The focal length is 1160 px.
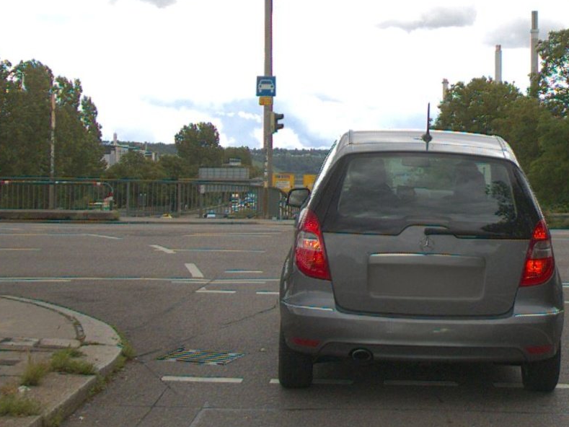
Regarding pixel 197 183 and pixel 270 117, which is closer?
pixel 197 183

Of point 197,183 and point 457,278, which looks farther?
point 197,183

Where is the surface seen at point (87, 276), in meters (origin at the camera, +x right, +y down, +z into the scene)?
(-2.11, 0.64, 13.12)

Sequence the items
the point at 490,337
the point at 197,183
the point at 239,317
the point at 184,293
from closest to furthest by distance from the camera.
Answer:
the point at 490,337 → the point at 239,317 → the point at 184,293 → the point at 197,183

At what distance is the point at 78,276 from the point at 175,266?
1.47 m

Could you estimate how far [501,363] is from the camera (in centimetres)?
649

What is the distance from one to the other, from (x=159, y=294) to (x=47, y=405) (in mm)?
5158

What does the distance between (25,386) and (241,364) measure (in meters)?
1.77

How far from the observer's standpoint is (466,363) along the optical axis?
6.47 meters

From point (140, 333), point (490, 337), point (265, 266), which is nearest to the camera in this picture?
point (490, 337)

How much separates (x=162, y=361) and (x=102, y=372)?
93 centimetres

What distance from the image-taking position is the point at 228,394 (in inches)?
283

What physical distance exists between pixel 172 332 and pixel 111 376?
6.16 feet

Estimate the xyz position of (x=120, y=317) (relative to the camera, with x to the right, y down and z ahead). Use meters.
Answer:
(-1.35, 0.81, 10.02)

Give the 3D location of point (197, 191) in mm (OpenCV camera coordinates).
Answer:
(-2488, -624, 34339)

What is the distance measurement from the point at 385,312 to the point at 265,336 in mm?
2818

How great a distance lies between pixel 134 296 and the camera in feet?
37.5

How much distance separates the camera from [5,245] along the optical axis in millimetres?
17477

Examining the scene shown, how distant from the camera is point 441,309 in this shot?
6503 millimetres

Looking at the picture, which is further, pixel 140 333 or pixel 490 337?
pixel 140 333

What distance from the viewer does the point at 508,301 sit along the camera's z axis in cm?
648

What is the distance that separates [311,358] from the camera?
6.61 m

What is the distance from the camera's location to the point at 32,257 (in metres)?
15.4
